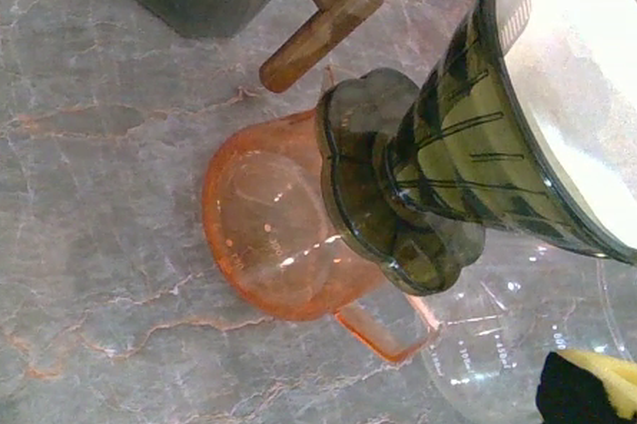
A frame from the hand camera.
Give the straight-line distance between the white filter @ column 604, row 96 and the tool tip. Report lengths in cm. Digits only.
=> 12
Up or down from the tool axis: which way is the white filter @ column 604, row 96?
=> up
